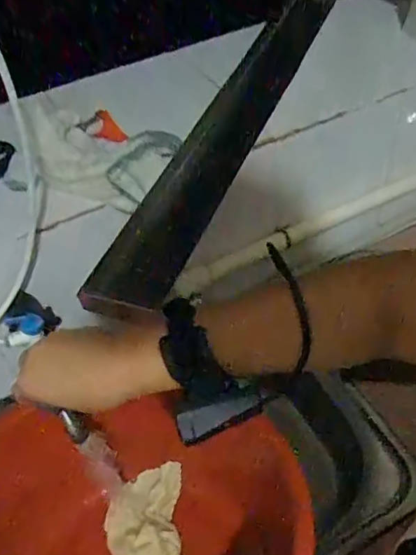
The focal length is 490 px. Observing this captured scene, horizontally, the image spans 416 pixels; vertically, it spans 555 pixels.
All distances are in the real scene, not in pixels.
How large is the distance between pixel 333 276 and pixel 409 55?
12.25 inches

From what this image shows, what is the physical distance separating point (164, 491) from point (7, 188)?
399 millimetres

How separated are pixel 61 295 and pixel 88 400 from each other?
0.852 feet

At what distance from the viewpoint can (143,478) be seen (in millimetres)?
616

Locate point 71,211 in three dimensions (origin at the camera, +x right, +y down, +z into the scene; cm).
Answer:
(-14.5, -6.7, 59.2)

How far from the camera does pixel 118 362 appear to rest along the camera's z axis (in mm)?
399

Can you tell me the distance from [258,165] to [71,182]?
24.2 cm

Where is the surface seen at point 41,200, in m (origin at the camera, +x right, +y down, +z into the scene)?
(-0.178, -0.078, 0.599)

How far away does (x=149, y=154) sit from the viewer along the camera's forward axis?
595 mm

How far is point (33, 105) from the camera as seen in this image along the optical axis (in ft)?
1.906

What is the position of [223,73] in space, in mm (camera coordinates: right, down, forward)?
(27, -261, 720)

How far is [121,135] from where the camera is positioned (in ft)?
2.224

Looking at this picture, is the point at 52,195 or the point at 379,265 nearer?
the point at 52,195

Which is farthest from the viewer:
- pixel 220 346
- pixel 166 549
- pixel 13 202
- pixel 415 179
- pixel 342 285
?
pixel 415 179

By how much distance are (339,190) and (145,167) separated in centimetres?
31.0

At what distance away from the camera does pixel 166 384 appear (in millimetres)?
384

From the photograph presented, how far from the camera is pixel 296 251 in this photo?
2.392 ft

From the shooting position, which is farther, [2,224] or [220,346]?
[220,346]

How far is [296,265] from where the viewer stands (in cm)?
74.0

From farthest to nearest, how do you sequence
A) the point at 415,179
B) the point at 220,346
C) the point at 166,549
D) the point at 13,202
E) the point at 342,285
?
the point at 415,179
the point at 342,285
the point at 220,346
the point at 13,202
the point at 166,549

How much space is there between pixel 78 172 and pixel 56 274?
0.117 meters

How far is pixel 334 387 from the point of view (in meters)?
0.638
